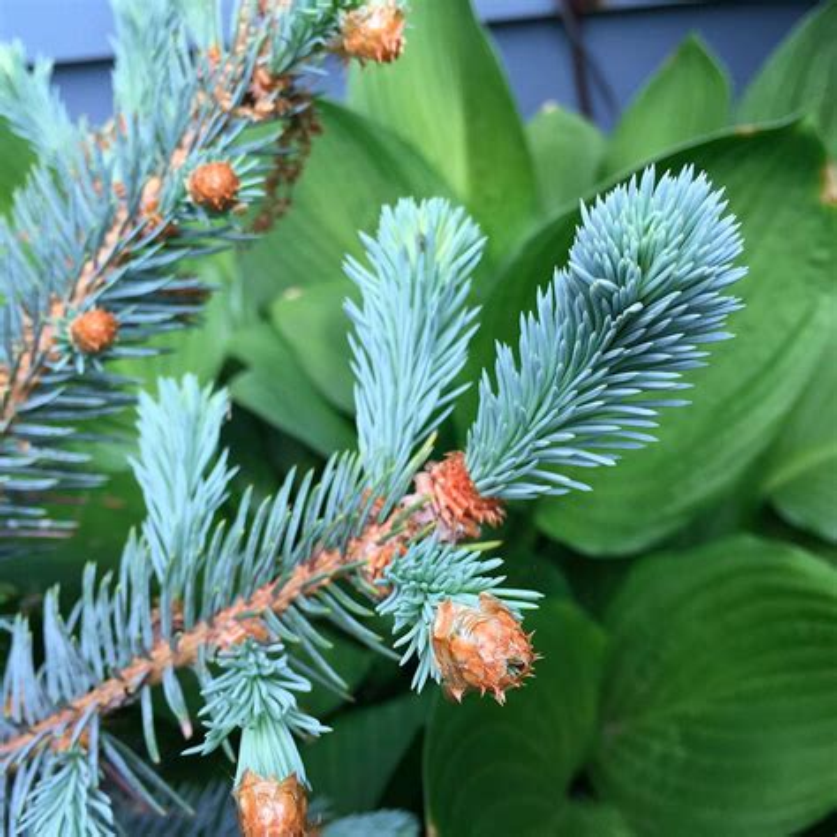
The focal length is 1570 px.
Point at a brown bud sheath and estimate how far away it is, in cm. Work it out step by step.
Pixel: (481, 648)
Edges: (438, 608), (521, 684)
Size in pixels = sqrt((521 - 438)^2 + (684 - 608)^2) = 113 px
True size ≈ 1.3 cm
Distance = focal length * true size / size in pixels = 1570 * 1.3 / 113 = 18.1 cm
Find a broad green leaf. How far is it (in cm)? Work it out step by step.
Pixel: (336, 203)
Edges: (251, 299), (394, 135)
Size in pixels = sqrt((394 - 251)^2 + (299 - 135)^2) = 218 px
True size ≈ 5.0 cm
Distance = focal length * true size / size in pixels = 1570 * 5.0 / 218 = 36.0 cm
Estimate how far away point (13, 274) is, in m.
0.23
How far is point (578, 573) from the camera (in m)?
0.39
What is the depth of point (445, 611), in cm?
18.4
